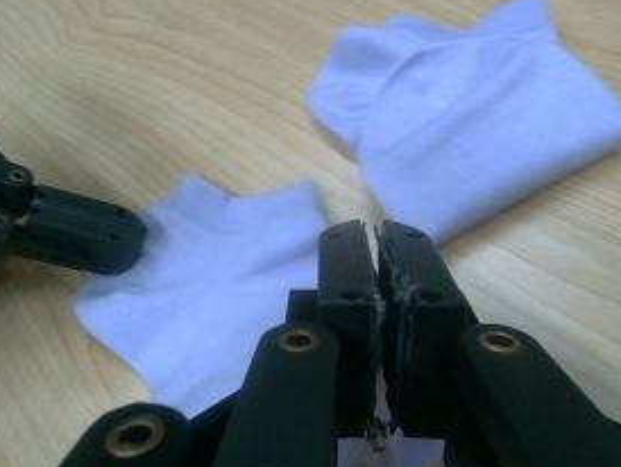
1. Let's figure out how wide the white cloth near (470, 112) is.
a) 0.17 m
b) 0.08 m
b
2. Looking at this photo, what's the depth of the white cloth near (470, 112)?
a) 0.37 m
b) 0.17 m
b
